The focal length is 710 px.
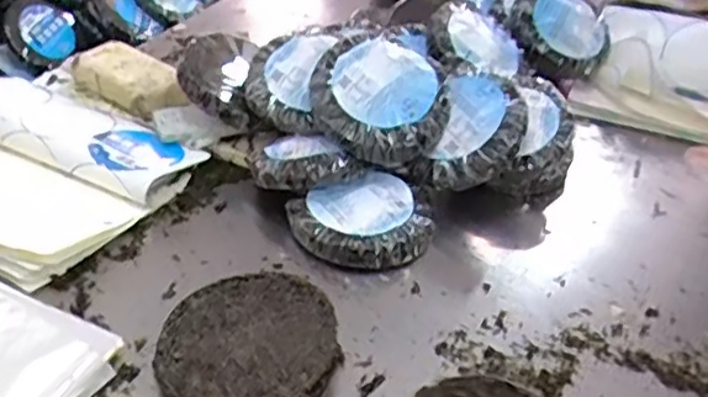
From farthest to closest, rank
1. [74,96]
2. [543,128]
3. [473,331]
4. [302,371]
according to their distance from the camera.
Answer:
[74,96] > [543,128] > [473,331] > [302,371]

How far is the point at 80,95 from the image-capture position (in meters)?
1.189

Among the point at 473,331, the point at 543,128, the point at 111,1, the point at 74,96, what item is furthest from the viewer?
the point at 111,1

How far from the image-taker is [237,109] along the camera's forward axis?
105.3 cm

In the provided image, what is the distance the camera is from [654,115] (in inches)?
47.19

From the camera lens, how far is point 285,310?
808 mm

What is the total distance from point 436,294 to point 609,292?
0.226 m

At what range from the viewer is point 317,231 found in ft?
3.086

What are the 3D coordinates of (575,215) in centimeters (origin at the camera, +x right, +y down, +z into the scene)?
(32.5, 2.4, 104.2)

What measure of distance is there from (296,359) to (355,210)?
0.837ft

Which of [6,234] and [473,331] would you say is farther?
[6,234]

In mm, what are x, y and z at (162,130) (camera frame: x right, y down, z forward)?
(-294, -105, 1088)

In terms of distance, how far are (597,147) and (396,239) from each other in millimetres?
433

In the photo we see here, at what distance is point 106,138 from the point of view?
3.462ft

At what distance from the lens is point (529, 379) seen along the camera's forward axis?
82.2 centimetres

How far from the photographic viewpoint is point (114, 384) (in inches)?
30.84

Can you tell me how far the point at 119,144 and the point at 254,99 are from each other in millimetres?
211

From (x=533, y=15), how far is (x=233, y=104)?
1.806ft

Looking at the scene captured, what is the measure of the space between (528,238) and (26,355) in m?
0.712

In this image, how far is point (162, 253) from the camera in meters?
0.945

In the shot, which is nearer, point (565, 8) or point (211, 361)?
point (211, 361)

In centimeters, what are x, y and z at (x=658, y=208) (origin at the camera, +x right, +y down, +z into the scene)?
(45.5, 1.6, 106.3)
